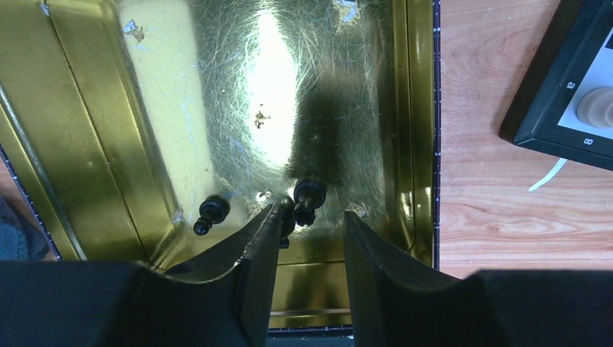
Operator: Hey, which is nearer the camera, the spot at pixel (75, 318) or the spot at pixel (189, 88)?
Robot: the spot at pixel (75, 318)
Operator: Work out how far the spot at pixel (475, 221) is from the camera's viewpoint. [cm]
Robot: 17.5 cm
Operator: Can you estimate how far the spot at pixel (475, 221) is from the spot at pixel (312, 205), in cm?
Robot: 9.4 cm
Operator: How far is the spot at pixel (312, 205) from me, looking through this camera, in cm?
Robot: 16.0 cm
